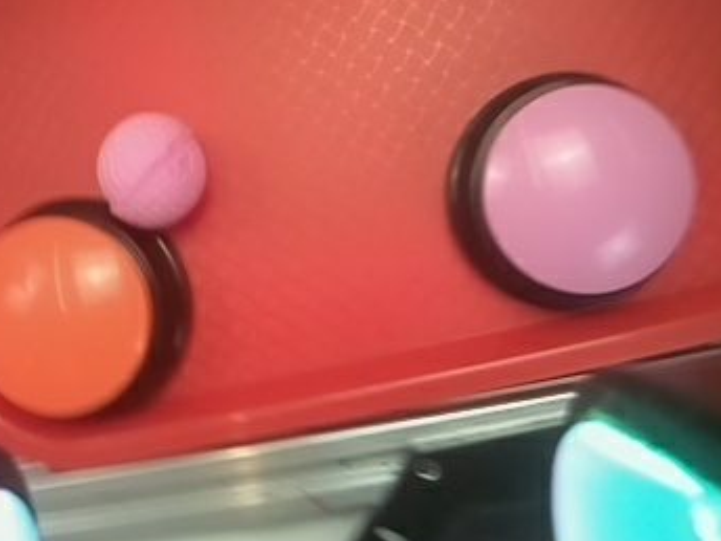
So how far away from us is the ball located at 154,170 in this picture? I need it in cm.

The camera is separated from the ball located at 154,170 by 22.9 cm.

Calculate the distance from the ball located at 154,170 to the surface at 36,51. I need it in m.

The distance separating the ball located at 154,170 and the surface at 36,51 is roughly 0.090 m.

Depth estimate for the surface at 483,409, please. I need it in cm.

The z-distance from the camera to the surface at 483,409 is 25.7 cm.

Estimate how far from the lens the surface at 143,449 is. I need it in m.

From the viewpoint of this photo, the surface at 143,449 is 0.253 m away.

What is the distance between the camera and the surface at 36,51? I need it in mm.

The range from the camera to the surface at 36,51 is 265 mm.

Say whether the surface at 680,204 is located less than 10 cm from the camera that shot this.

Nope.

